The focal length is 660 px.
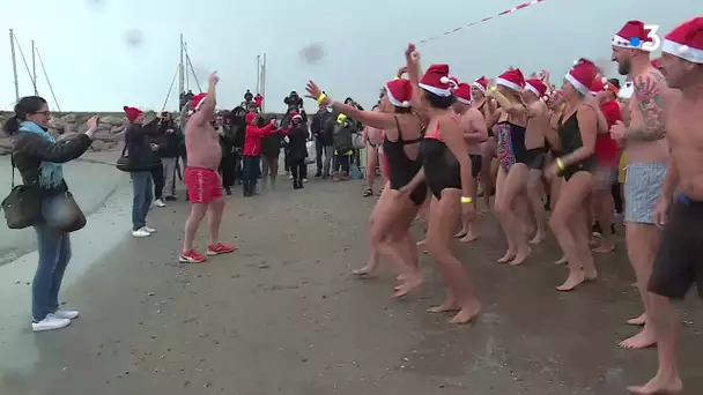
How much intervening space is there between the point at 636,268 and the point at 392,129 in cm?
224

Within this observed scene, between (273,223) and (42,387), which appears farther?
(273,223)

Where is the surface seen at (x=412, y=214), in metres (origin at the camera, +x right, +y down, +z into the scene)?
(0.52, 0.14, 5.59)

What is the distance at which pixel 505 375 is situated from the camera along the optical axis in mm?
3842

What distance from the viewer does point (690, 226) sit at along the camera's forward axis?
309 centimetres

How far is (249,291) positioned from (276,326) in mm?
1042

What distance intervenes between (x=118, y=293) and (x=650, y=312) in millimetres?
4287

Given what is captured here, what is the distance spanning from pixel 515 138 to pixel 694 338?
2.77 m

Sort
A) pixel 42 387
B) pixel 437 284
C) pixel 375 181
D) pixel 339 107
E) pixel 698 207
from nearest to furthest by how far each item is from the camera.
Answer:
1. pixel 698 207
2. pixel 42 387
3. pixel 339 107
4. pixel 437 284
5. pixel 375 181

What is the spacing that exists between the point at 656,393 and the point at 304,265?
12.8 feet

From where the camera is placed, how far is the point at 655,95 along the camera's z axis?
12.7ft

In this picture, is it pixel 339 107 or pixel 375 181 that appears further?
pixel 375 181

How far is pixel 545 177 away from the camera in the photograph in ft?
21.4

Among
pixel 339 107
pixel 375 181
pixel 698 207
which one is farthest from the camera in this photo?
pixel 375 181

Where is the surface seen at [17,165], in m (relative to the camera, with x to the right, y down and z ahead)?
(-2.38, -0.23, 4.70)

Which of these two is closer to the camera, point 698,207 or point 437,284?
point 698,207

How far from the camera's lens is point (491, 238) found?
798cm

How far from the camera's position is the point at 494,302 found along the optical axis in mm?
5352

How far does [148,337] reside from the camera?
182 inches

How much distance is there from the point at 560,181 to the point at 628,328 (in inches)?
75.3

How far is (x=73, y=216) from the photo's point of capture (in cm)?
482

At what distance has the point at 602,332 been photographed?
4570 mm

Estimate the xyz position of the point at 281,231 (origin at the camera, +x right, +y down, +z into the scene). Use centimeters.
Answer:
(-92, 45, 865)
